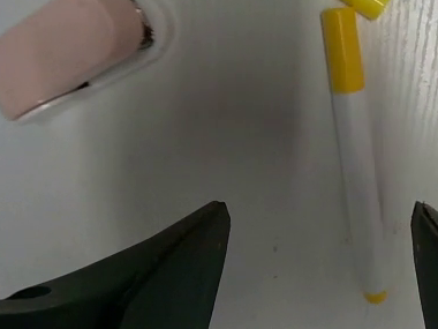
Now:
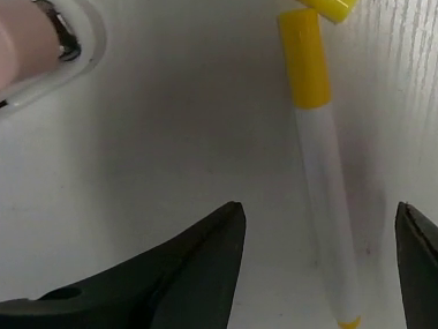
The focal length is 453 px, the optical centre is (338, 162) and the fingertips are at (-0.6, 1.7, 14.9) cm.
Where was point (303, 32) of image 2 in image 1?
[343, 27]
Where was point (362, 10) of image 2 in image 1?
[393, 10]
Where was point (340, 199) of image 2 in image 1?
[370, 180]
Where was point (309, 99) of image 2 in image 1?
[346, 85]
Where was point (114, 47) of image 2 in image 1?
[180, 40]
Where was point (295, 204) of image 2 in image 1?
[330, 183]
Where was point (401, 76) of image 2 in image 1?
[426, 68]
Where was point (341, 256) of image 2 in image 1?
[370, 235]
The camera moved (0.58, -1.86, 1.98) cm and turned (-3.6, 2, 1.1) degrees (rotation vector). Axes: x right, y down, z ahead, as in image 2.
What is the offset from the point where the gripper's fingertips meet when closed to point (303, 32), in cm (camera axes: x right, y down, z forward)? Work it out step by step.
Same point in image 1: (343, 27)
Lens distortion: small
With the camera's turn undone = (343, 27) rotated by (3.6, -2, -1.1) degrees = (324, -5)
Disparity in y = -5 - 32 = -37 px
Pixels from centre = -5 - 162 = -167 px
Depth = (focal length * move down - pixels from centre * move ahead) / disparity = (453 * (-1.86) - (-167) * 1.98) / (-37) = (-842.58 - (-330.66)) / (-37) = -511.92 / (-37) = 13.8 cm
Right of the camera = (x - centre x) * depth / focal length = (303 - 338) * 13.8 / 453 = -1.1 cm
Down from the camera = (y - centre y) * depth / focal length = (32 - 162) * 13.8 / 453 = -4.0 cm
Offset = (right, down, depth) - fingertips = (-1.1, -4.0, 13.8) - (-0.6, 1.7, 14.9) = (-0.5, -5.7, -1.1) cm
Between the fingers? no
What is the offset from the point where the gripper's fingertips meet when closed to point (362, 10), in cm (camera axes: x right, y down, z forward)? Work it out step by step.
Same point in image 1: (393, 10)
Lens distortion: small
With the camera's turn undone = (393, 10) rotated by (3.6, -2, -1.1) degrees = (375, -23)
Disparity in y = -23 - 10 = -33 px
Pixels from centre = -23 - 162 = -185 px
Depth = (focal length * move down - pixels from centre * move ahead) / disparity = (453 * (-1.86) - (-185) * 1.98) / (-33) = (-842.58 - (-366.3)) / (-33) = -476.28 / (-33) = 14.4 cm
Right of the camera = (x - centre x) * depth / focal length = (362 - 338) * 14.4 / 453 = 0.8 cm
Down from the camera = (y - centre y) * depth / focal length = (10 - 162) * 14.4 / 453 = -4.8 cm
Offset = (right, down, depth) - fingertips = (0.8, -4.8, 14.4) - (-0.6, 1.7, 14.9) = (1.4, -6.5, -0.5) cm
Between the fingers? no
